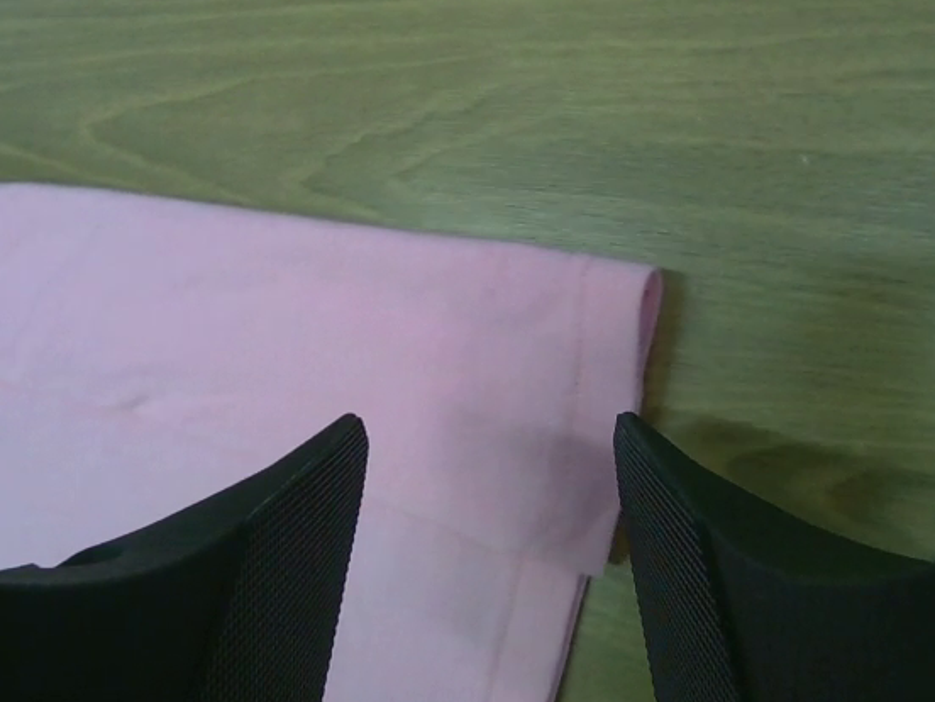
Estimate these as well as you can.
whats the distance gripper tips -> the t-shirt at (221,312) 5.6 inches
